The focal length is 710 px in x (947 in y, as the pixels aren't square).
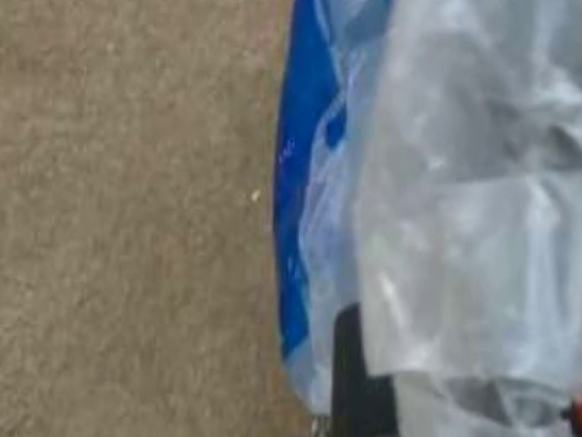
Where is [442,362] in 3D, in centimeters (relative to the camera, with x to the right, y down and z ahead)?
(2.0, 1.4, 9.0)

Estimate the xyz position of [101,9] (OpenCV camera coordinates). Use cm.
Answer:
(-10.4, -8.6, 41.0)

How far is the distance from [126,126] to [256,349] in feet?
0.376

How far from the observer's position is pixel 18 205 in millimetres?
364

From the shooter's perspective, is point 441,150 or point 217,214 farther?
point 217,214

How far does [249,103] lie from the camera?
0.406 meters

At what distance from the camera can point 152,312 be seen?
35.6 centimetres

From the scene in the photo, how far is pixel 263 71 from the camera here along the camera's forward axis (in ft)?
1.360

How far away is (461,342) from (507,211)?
0.015 meters

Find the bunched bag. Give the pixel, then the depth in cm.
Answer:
(480,346), 8.9 cm

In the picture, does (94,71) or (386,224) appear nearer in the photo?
(386,224)

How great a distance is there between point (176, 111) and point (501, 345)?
0.324 m

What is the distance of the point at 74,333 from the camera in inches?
13.64

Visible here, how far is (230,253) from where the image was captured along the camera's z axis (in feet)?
1.226

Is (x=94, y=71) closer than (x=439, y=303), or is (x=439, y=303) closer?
(x=439, y=303)

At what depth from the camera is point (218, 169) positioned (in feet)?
1.275

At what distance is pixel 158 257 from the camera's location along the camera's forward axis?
36.6 cm

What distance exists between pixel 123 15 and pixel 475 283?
0.354 m
